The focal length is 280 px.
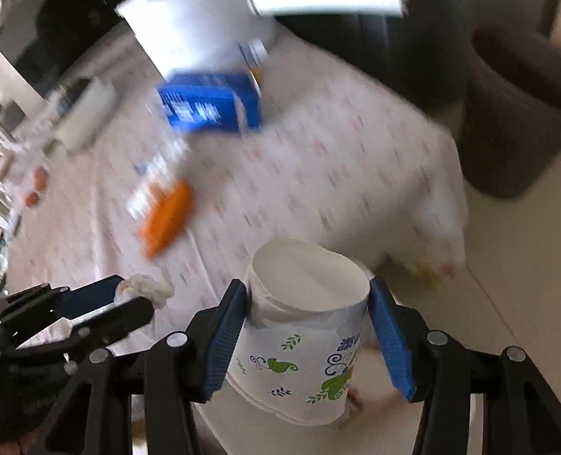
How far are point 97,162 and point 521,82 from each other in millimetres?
798

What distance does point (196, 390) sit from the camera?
0.065 meters

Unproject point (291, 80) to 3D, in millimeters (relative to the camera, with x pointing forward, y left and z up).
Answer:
(319, -10, 185)

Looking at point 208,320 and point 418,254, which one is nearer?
point 208,320

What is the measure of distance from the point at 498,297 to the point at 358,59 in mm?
529

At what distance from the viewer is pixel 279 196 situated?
0.242 metres

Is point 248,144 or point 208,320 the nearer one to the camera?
point 208,320

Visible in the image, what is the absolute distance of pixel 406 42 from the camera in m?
0.360

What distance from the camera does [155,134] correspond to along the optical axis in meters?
0.361

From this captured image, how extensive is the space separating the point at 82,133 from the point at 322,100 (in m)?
0.451

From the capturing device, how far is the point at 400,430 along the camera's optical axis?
285mm

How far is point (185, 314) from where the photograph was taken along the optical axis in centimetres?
22.0

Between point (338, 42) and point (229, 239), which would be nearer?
point (229, 239)

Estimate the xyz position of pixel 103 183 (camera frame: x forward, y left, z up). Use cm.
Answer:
(35.5, 26.6, 6.2)

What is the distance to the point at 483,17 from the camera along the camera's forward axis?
1.118 ft

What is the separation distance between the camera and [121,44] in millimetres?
454

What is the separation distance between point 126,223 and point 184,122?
137 mm
